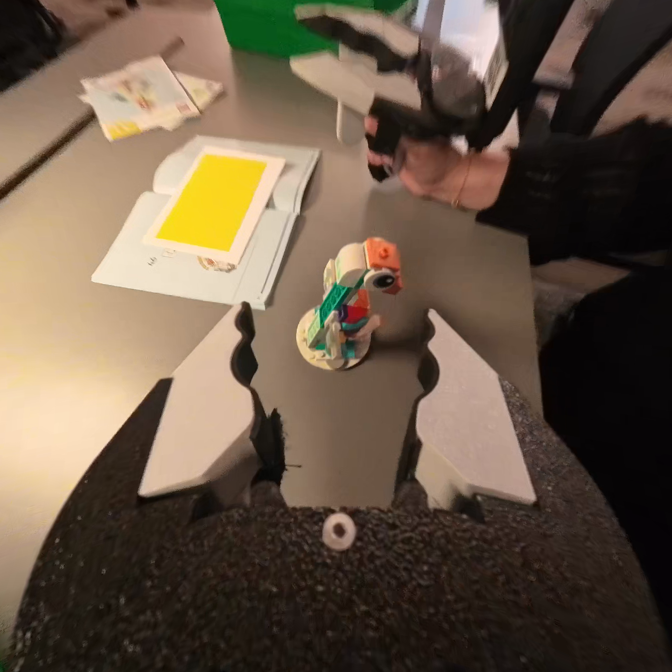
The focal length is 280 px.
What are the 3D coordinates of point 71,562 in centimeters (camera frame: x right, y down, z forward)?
(-4.6, 3.9, 4.9)

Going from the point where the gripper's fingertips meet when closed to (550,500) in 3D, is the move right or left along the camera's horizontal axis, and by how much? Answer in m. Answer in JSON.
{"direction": "right", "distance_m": 0.044}

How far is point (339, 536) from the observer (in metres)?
0.053

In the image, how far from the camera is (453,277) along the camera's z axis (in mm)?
279

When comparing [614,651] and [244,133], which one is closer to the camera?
[614,651]

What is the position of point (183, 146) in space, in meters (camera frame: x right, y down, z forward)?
(-0.201, -0.250, 0.371)

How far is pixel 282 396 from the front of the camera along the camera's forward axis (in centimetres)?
22.2

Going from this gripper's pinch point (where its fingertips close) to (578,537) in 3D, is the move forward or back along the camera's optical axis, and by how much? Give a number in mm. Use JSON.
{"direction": "back", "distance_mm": 99}

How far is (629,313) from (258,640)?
1.159 feet

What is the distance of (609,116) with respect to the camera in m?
1.767

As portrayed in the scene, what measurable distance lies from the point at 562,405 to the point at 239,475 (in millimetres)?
328

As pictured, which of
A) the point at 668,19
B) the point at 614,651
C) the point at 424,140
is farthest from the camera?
the point at 668,19

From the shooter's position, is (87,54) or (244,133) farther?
(87,54)

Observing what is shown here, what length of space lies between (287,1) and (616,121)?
237.5 centimetres

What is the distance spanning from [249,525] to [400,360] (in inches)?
7.87

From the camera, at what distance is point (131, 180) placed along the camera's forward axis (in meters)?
0.338

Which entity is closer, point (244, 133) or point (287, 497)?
point (287, 497)

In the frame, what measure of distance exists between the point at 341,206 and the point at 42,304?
307mm

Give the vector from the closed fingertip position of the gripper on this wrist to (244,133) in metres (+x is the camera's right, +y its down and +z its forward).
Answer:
(-0.126, -0.263, 0.235)

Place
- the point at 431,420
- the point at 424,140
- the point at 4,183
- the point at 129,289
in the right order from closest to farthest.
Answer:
1. the point at 431,420
2. the point at 424,140
3. the point at 129,289
4. the point at 4,183

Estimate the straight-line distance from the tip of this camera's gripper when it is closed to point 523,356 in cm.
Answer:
18.5

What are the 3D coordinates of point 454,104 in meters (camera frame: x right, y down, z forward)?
(0.097, -0.188, 0.230)

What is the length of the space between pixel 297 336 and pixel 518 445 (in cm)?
19.2

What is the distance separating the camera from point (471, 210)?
321mm

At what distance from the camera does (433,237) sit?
30.3 cm

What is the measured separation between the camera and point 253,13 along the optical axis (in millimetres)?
448

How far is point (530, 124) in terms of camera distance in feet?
2.644
